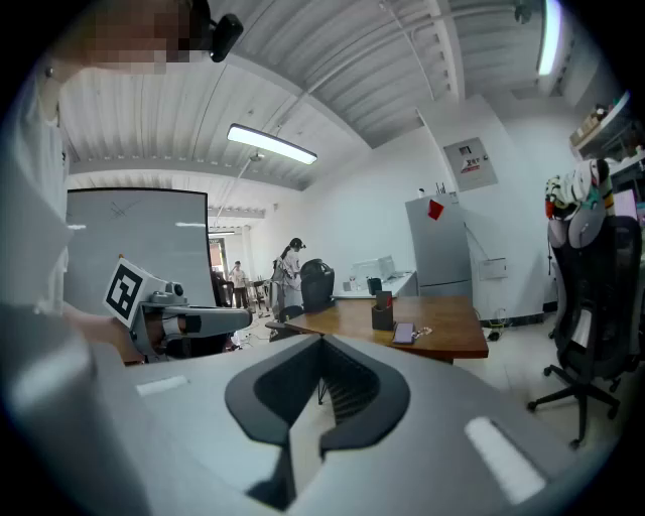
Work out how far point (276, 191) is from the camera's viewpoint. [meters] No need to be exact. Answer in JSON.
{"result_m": 3.2}
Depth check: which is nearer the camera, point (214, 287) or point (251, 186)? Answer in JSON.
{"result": "point (214, 287)"}
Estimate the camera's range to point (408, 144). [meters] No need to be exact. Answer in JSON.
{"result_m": 1.8}
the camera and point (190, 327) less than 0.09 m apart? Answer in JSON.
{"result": false}
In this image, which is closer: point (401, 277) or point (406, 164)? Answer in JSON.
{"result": "point (401, 277)"}
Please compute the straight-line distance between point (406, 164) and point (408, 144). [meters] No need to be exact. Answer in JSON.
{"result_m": 0.3}
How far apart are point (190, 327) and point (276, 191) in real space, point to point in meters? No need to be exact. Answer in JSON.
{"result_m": 3.6}
